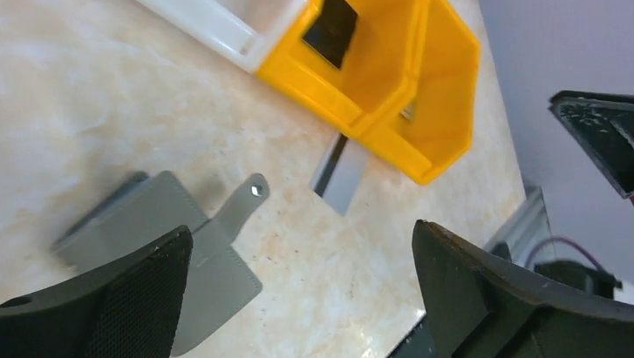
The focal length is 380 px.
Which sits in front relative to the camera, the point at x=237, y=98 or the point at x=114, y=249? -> the point at x=114, y=249
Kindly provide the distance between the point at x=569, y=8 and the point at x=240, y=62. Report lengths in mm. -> 603 mm
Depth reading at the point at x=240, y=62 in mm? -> 283 mm
